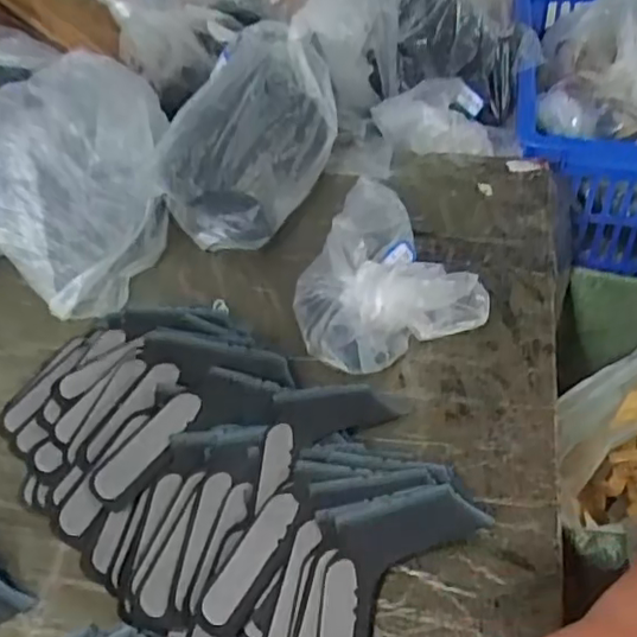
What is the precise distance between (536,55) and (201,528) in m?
0.665

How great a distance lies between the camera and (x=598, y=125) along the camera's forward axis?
0.773 m

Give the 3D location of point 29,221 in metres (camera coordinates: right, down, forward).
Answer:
(-0.233, -0.077, 0.602)

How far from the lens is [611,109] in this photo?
2.524ft

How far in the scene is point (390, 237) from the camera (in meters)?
0.586

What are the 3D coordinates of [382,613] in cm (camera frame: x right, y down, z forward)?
(3.7, 17.0, 39.3)

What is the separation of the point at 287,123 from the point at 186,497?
1.203 feet

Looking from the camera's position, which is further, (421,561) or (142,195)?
(142,195)

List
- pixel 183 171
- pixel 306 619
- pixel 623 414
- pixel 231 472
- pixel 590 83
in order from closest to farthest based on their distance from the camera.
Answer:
pixel 306 619 → pixel 231 472 → pixel 183 171 → pixel 623 414 → pixel 590 83

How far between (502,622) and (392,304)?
233 mm

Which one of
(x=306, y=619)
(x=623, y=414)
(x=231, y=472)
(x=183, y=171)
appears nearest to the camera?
(x=306, y=619)

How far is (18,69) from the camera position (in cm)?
67.4

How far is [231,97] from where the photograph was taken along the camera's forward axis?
63.2cm

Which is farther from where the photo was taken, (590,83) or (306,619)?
(590,83)

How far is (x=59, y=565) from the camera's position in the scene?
0.438m

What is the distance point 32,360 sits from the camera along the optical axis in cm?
57.3

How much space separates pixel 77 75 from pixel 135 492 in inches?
15.69

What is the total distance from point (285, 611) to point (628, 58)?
2.334ft

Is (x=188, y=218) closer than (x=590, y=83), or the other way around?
(x=188, y=218)

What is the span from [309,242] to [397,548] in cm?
35.0

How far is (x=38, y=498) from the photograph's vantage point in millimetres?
451

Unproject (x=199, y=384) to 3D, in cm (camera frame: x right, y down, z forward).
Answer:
(-7.8, 4.5, 47.6)

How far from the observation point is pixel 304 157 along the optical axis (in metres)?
0.670
